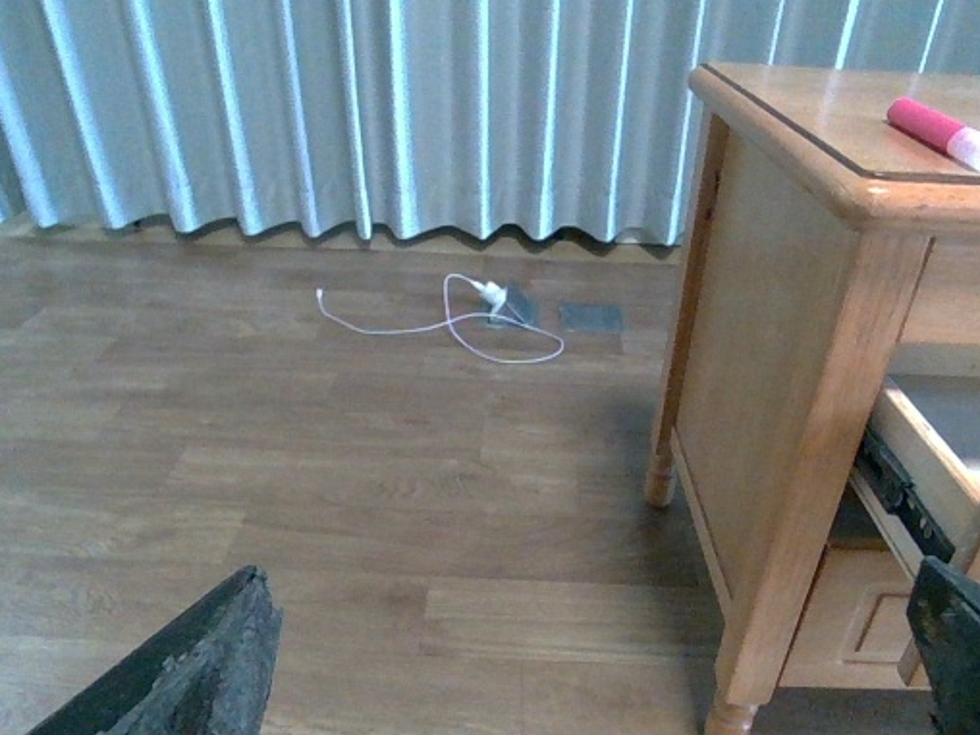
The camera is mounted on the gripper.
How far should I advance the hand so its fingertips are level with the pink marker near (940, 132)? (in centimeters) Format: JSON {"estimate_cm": 36.6}
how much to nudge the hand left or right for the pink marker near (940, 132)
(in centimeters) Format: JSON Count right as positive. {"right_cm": 22.6}
